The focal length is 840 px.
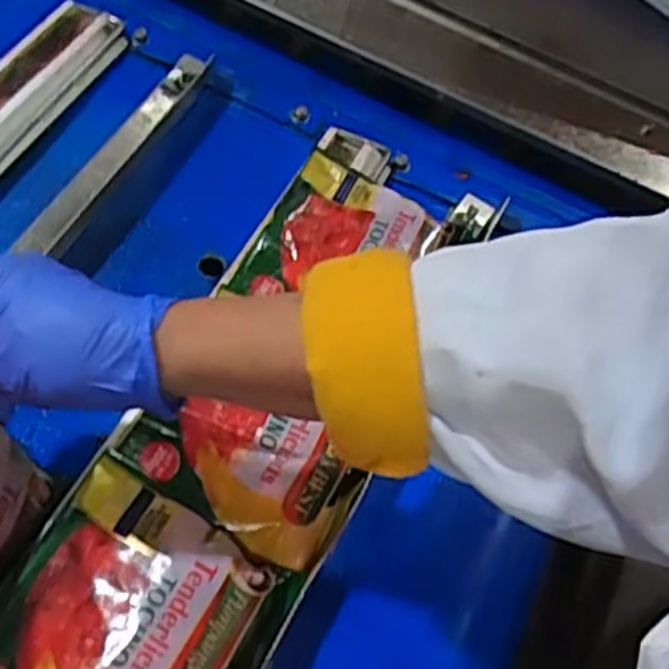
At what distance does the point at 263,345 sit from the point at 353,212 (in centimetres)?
24.2

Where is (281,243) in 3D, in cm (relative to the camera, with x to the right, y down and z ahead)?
(-3.6, -6.0, 55.7)

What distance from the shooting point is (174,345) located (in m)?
0.351

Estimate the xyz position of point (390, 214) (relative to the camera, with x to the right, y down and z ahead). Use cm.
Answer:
(3.7, -8.1, 57.3)

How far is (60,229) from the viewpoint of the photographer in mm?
550

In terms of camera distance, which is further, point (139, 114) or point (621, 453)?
point (139, 114)

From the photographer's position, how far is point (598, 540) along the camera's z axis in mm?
354

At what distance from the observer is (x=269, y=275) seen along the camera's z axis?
53.6cm

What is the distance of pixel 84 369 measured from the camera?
0.347 m

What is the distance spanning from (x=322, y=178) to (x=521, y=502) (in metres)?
0.313

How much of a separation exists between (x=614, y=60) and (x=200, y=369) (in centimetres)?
45.7

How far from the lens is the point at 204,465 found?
1.529 feet

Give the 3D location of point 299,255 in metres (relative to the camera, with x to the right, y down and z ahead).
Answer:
(-0.023, -0.051, 0.555)

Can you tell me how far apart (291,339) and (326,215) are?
0.232m

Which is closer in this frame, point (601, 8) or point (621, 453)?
point (621, 453)

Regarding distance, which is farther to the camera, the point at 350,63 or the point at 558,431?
the point at 350,63

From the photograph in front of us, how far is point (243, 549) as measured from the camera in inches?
17.55

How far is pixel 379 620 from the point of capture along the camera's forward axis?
0.464m

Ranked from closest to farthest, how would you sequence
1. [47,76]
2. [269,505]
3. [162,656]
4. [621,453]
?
[621,453], [162,656], [269,505], [47,76]

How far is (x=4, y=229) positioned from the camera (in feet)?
1.817

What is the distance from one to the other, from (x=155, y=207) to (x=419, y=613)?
315 millimetres

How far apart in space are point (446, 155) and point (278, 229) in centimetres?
17.0

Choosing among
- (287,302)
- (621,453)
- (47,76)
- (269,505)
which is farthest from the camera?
(47,76)
